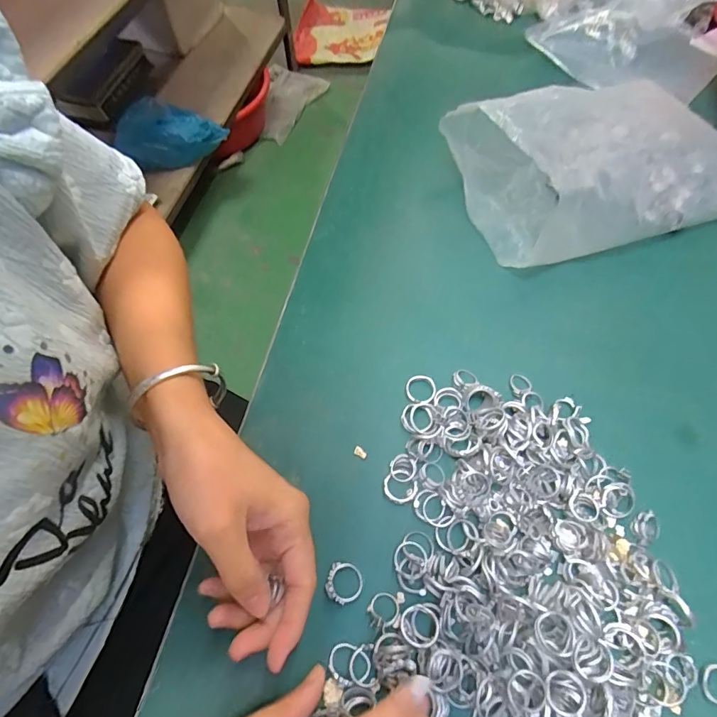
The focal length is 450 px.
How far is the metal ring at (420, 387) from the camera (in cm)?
32.8
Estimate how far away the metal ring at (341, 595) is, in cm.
26.7
